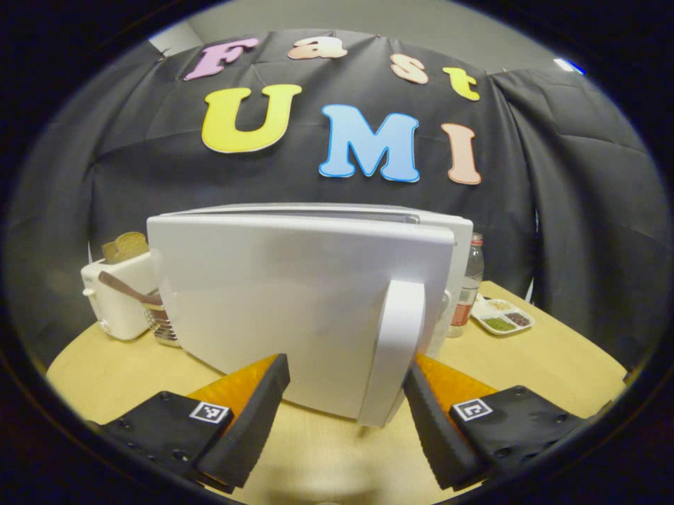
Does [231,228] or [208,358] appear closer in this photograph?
[231,228]

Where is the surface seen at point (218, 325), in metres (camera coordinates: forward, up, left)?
(0.208, -0.089, 0.129)

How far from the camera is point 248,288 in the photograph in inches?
6.83

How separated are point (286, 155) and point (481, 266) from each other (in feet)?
2.051

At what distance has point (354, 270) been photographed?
141 millimetres

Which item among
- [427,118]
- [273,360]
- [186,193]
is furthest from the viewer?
[427,118]

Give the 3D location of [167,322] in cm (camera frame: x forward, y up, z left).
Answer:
(30.4, -14.3, 31.0)

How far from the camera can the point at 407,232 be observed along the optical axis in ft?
0.417

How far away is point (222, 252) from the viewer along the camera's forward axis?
0.565 ft

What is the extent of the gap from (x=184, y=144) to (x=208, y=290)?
67.8 cm

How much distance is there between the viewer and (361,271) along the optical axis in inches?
5.47

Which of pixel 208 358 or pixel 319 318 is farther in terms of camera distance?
pixel 208 358

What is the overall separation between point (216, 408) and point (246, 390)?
0.027 m

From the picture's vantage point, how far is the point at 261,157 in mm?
610

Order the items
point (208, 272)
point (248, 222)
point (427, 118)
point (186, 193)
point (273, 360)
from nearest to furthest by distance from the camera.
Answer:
point (273, 360), point (248, 222), point (208, 272), point (186, 193), point (427, 118)

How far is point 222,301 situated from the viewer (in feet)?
0.629

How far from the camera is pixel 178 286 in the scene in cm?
21.9

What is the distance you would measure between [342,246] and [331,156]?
0.617m

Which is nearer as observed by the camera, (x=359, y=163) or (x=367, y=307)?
(x=367, y=307)

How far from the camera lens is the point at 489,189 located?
2.522ft

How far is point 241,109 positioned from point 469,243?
2.602 feet

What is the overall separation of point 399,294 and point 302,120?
0.729 meters

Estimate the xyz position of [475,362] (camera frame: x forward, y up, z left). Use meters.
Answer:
(0.303, -0.227, -0.251)
